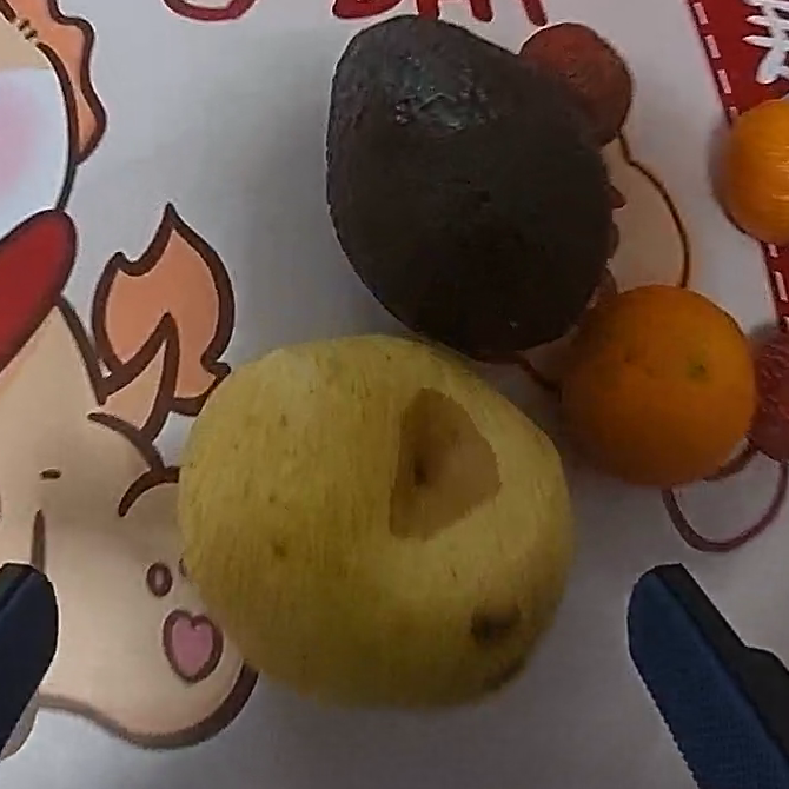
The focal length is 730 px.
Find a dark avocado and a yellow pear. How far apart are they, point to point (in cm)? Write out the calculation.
Dark avocado: at (468, 181), depth ≈ 12.2 cm
Yellow pear: at (370, 506), depth ≈ 10.6 cm
Difference in the image plane ≈ 5.6 cm
Depth difference = 12.2 - 10.6 = 1.6 cm
Distance = √(difference in the image plane² + depth difference²) = √(5.6² + 1.6²) = 5.8 cm
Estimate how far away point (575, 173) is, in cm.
12.8
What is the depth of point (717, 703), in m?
0.079
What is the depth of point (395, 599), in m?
0.102
